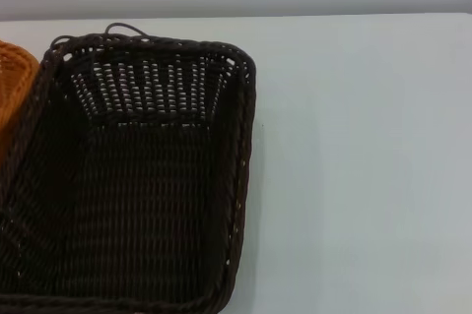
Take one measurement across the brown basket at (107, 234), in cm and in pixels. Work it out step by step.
Real size: about 21.0 cm
Edge pixels: (2, 167), (243, 208)
Apparent size = sqrt((243 - 2)^2 + (208 - 167)^2) = 244 px
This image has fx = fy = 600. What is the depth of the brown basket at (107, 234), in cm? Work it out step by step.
Depth = focal length * real size / apparent size = 600 * 21.0 / 244 = 51.6 cm
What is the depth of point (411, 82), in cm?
67.9
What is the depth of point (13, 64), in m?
0.644
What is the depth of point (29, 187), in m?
0.528
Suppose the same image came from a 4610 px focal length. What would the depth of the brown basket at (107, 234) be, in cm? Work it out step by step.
Depth = focal length * real size / apparent size = 4610 * 21.0 / 244 = 396.8 cm
